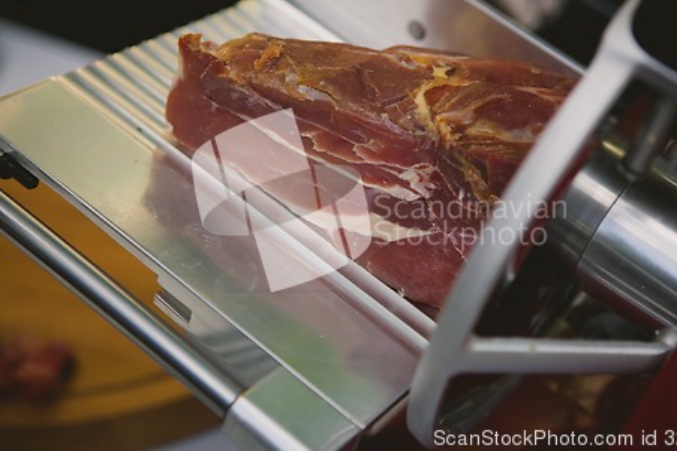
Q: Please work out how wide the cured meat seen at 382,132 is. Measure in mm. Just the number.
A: 139
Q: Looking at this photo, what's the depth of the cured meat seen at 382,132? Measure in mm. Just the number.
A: 854
